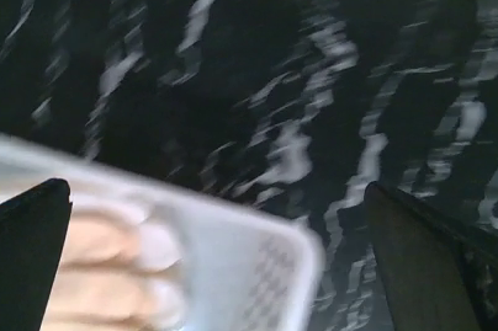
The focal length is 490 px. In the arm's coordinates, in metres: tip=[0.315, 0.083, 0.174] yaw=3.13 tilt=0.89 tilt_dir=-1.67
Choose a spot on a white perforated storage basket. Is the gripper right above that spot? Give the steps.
White perforated storage basket: at (254, 265)
Spot straight below the gripper: (189, 164)
Gap right in the image ≈ 0.041 m
Gap up in the image ≈ -0.065 m
Image right, in the arm's axes = (cos(yaw), sin(yaw)) = (cos(3.13), sin(3.13)) = (-1.000, 0.012)
Image up, in the arm's axes = (-sin(yaw), cos(yaw)) = (-0.012, -1.000)
Move = gap right * image right + gap up * image up = 0.041 * (-1.000, 0.012) + (-0.065) * (-0.012, -1.000) = (-0.040, 0.065) m
Goal = tip + move = (0.315, 0.083) + (-0.040, 0.065) = (0.275, 0.148) m
Length of the move = sqrt((-0.040)^2 + 0.065^2) = 0.076 m
Lined up (within 0.02 m)? 0.076 >= 0.02, so no
